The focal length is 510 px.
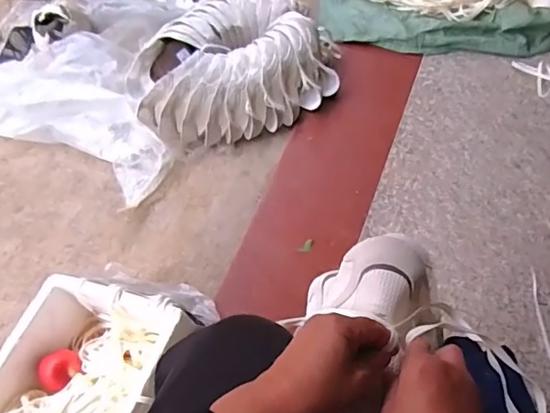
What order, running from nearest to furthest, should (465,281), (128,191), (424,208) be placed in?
(465,281) < (424,208) < (128,191)

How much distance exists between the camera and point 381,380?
0.395 metres

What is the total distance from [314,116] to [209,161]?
251mm

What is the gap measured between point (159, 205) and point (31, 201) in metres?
0.298

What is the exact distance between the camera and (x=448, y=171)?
106.6 centimetres

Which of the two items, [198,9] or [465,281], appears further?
[198,9]

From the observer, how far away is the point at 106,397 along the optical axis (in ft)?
2.523

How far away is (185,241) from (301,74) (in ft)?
1.413

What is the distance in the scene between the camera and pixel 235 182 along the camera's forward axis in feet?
3.736

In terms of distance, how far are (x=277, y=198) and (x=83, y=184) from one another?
1.592 ft

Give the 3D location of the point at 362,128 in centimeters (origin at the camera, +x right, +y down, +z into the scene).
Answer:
(19.7, -16.7, 114.6)

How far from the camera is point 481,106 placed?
116.1 centimetres

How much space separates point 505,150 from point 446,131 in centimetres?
13.3

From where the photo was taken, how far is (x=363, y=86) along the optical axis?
120.5 cm

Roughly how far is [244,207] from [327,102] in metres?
0.309

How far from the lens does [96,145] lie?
1.184 meters

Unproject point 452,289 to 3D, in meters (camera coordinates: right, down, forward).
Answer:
(0.335, 0.155, 0.919)

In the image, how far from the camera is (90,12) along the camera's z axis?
4.997 feet

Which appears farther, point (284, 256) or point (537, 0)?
point (537, 0)

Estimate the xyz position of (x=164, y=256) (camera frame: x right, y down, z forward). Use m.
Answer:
(-0.213, 0.103, 1.047)

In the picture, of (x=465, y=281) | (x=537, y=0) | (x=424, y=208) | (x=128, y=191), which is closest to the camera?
(x=465, y=281)

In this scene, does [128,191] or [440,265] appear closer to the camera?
[440,265]

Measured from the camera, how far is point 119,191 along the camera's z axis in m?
1.163
